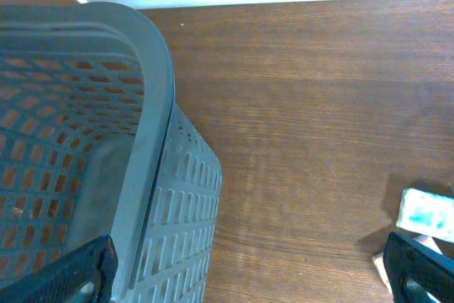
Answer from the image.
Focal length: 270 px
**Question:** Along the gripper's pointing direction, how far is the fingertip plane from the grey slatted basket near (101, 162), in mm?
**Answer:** Looks like 327 millimeters.

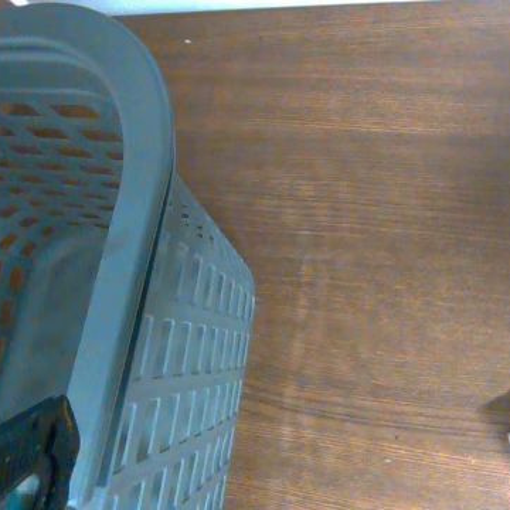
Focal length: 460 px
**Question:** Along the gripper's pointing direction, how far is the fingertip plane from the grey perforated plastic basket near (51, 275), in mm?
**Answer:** Looks like 327 millimeters.

